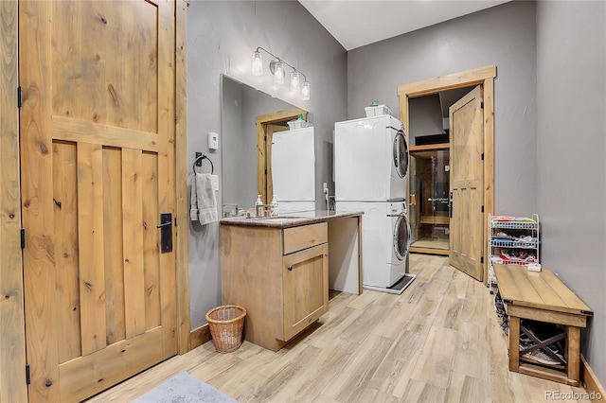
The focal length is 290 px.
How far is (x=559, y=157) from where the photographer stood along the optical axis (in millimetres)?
2223

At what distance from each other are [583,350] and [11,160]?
3.01 m

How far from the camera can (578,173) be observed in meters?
1.78

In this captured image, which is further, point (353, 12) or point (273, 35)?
point (353, 12)

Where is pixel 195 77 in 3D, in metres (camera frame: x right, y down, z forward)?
(-0.74, -0.85, 2.00)

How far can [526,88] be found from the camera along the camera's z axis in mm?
3154

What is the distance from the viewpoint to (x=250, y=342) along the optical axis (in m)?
2.03

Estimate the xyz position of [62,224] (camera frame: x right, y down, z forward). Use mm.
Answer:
(-1174, 113, 1429)

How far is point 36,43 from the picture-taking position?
133 centimetres

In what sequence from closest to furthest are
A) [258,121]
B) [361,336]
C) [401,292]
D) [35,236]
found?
1. [35,236]
2. [361,336]
3. [258,121]
4. [401,292]

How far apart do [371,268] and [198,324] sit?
1.92 meters

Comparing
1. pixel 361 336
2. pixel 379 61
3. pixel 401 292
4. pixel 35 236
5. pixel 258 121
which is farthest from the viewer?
pixel 379 61

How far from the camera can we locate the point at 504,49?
10.7 ft

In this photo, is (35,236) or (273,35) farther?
(273,35)

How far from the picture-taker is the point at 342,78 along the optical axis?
13.4ft

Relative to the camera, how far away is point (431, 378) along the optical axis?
1.62 m

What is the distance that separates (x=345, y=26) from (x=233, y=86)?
2117mm

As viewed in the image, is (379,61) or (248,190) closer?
(248,190)

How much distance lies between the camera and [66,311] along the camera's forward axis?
1437 millimetres

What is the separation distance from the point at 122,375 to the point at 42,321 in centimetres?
54

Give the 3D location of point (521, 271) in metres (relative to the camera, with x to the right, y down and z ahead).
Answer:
(1.69, 0.55, 2.26)

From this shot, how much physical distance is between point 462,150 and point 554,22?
1655 mm

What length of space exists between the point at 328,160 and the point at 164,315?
2560mm
